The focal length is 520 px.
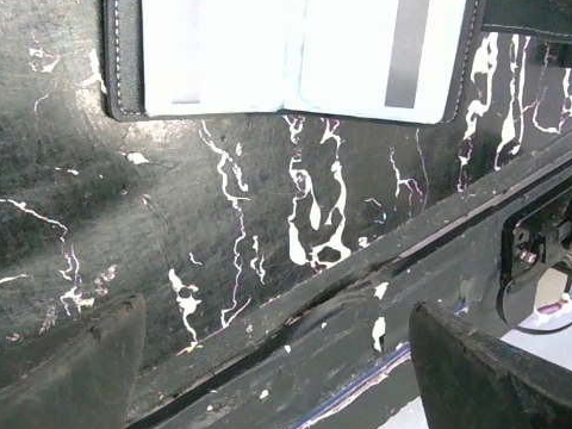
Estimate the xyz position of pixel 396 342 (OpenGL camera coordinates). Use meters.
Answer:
(0.077, -0.089, -0.354)

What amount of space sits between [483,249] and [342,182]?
0.17 metres

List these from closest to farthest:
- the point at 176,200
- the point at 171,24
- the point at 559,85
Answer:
the point at 171,24, the point at 176,200, the point at 559,85

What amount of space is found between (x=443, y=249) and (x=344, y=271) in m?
0.09

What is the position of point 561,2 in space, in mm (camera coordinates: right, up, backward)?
(94, 71, -178)

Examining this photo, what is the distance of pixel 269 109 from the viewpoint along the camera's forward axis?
0.23 m

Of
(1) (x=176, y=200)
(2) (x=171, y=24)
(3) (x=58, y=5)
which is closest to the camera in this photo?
(3) (x=58, y=5)

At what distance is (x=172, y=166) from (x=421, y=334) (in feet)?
0.41

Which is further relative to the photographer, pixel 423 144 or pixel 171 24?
pixel 423 144

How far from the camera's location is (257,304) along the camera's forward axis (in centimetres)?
26.3

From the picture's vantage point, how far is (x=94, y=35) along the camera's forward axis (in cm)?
18.1

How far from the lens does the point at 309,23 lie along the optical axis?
21.6 cm

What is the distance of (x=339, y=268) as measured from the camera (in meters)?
0.29

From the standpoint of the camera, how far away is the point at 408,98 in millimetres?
220

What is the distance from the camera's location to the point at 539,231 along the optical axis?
40.8cm

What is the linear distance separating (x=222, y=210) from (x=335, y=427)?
188 mm

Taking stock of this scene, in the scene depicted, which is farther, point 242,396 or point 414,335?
point 242,396

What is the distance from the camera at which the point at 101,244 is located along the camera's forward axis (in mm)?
205

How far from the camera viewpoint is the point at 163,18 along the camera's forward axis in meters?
0.19

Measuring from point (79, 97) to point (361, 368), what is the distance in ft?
0.81

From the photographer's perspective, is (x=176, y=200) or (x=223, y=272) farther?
(x=223, y=272)

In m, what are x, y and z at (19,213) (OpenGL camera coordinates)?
(-0.095, 0.000, -0.183)

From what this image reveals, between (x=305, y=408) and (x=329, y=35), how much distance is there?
22.0 centimetres
